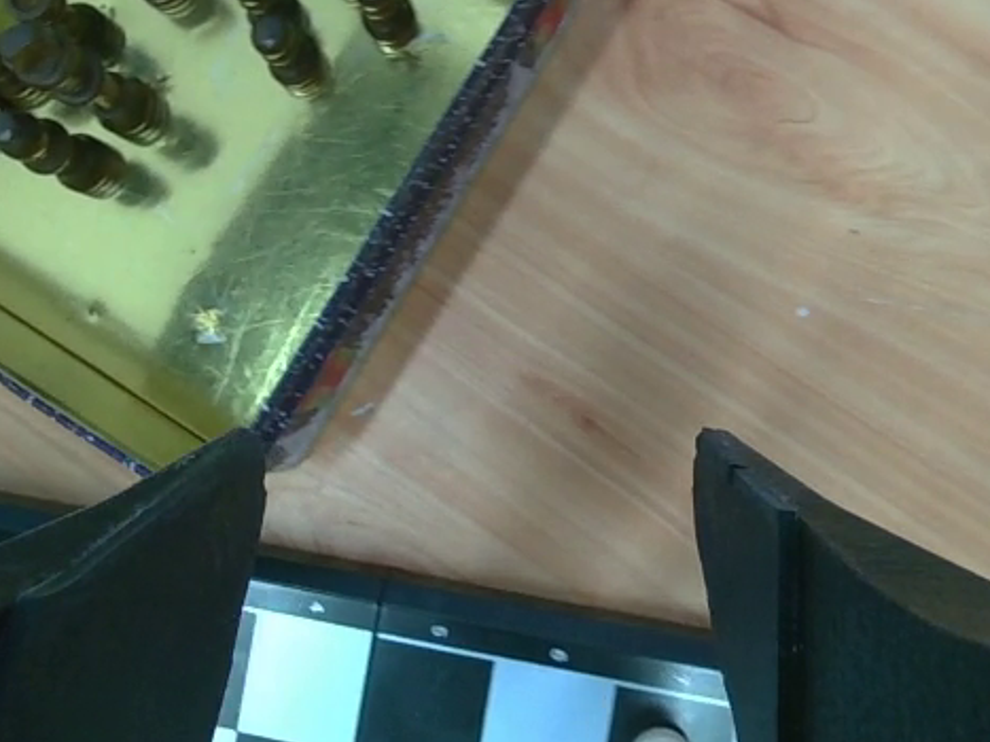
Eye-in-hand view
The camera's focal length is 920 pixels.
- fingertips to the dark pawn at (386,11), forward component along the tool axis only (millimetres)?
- 146 mm from the fingertips.
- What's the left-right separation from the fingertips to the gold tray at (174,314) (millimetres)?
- For the gold tray at (174,314): 93 mm to the left.
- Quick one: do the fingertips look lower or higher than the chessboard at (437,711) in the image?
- The fingertips are higher in the image.
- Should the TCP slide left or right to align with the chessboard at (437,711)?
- The chessboard at (437,711)? left.
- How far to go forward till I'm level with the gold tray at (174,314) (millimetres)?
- The gold tray at (174,314): 93 mm.
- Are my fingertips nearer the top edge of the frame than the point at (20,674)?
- Yes.
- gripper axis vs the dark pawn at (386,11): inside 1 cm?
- no
